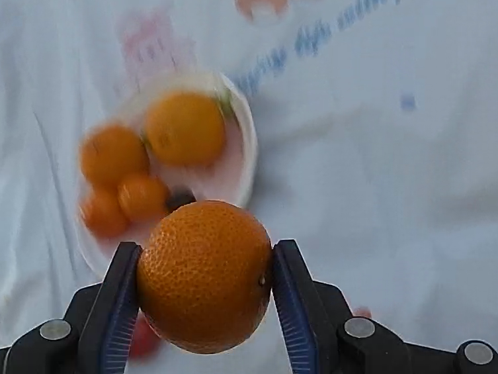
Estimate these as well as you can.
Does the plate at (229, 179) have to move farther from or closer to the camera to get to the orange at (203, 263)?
Closer.

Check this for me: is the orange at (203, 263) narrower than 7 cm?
Yes.

